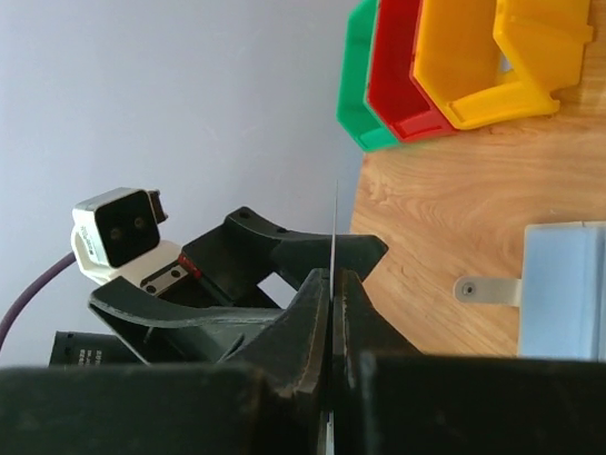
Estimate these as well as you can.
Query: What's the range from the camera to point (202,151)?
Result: The camera is 0.752 m from point (202,151).
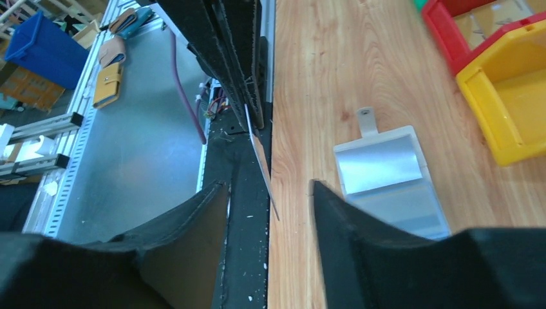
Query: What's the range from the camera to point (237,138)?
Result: The camera is 0.460 m from point (237,138).
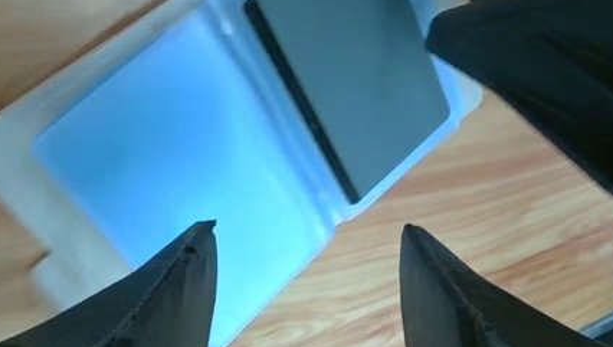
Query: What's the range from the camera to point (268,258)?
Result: The camera is 0.213 m from point (268,258).
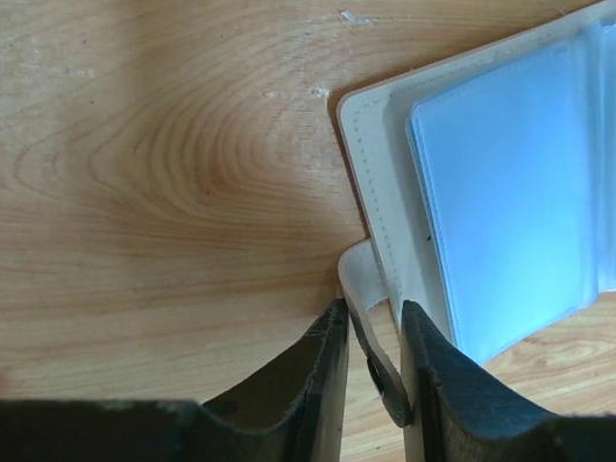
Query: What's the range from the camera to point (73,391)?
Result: The camera is 0.137 m from point (73,391).
